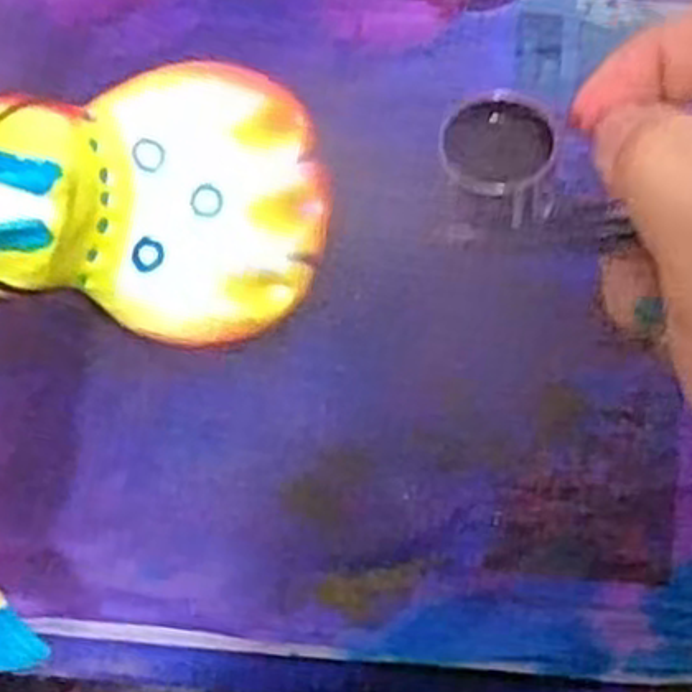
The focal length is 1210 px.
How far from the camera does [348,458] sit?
40.8cm

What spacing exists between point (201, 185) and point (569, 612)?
187mm

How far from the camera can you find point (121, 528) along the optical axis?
1.345ft

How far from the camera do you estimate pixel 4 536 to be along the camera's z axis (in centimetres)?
41.1

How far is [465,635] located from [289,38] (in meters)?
0.25

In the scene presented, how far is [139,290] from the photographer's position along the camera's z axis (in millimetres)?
313

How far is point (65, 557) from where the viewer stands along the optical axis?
40.7cm

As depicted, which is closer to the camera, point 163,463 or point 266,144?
point 266,144

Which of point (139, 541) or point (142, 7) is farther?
point (142, 7)

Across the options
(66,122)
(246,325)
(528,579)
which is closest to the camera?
(66,122)

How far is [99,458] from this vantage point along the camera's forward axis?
420 mm

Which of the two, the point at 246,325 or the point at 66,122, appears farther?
the point at 246,325

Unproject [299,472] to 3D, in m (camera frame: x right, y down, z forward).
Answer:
(-0.016, 0.043, 0.408)

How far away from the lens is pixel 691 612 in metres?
0.39

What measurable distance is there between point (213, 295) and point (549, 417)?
0.459 feet

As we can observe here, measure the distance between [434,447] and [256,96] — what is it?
14.2cm

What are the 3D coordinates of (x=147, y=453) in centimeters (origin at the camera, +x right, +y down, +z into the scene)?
(-6.9, 3.8, 41.8)

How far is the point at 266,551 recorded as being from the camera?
40.1 centimetres

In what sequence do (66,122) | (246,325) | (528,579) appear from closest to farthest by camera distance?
1. (66,122)
2. (246,325)
3. (528,579)

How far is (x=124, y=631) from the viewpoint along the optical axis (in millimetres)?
397

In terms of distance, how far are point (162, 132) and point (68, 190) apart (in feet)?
0.11

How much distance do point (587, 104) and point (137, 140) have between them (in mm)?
113

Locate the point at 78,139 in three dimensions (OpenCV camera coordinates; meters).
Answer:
(-0.065, -0.050, 0.296)
